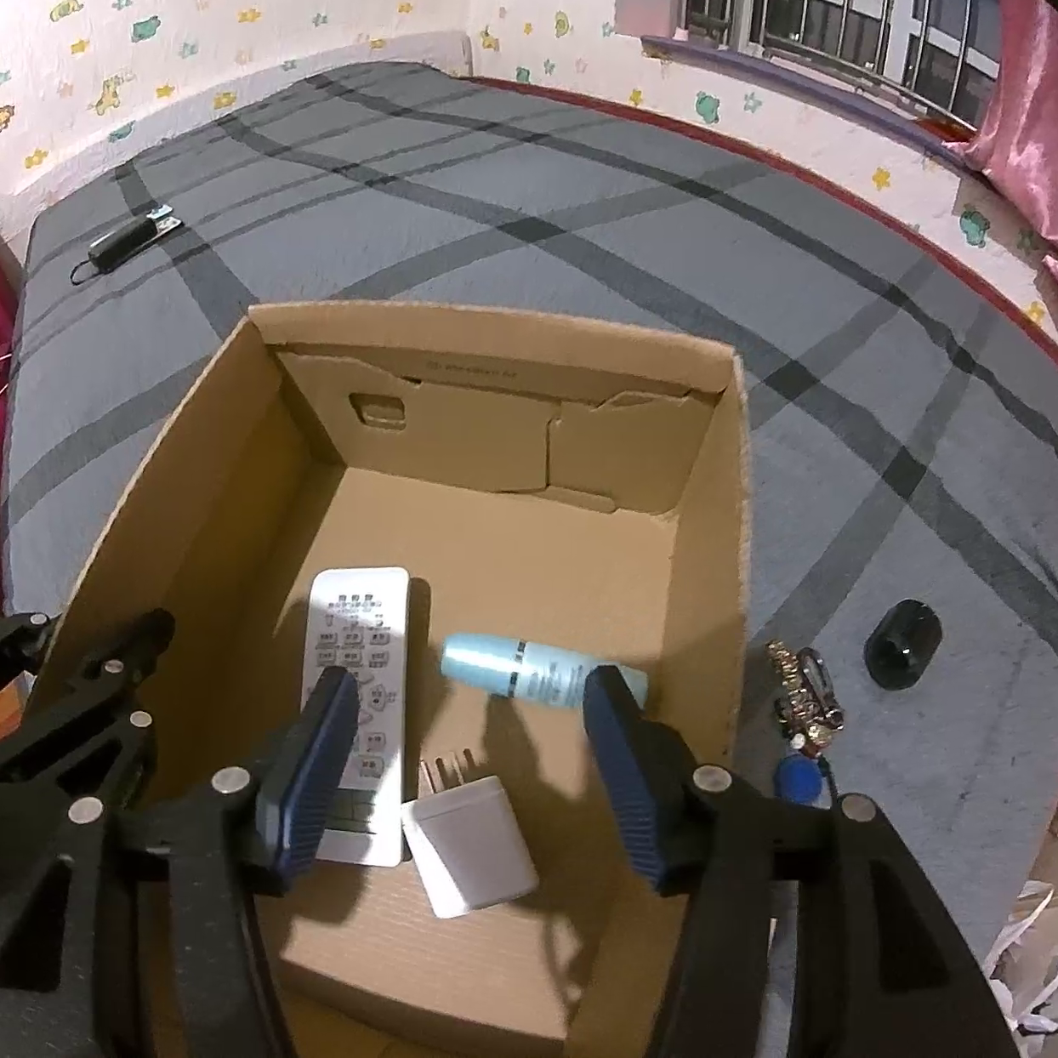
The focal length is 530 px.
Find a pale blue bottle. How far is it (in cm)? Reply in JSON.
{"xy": [526, 672], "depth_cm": 21.2}
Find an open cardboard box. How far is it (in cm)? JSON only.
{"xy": [735, 548], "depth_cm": 14.3}
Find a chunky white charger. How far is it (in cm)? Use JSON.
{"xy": [471, 846], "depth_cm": 17.3}
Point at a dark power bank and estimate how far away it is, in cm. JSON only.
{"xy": [124, 240], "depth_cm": 55.7}
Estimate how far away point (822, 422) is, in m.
0.32
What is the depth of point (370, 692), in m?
0.21
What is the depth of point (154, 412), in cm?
36.0
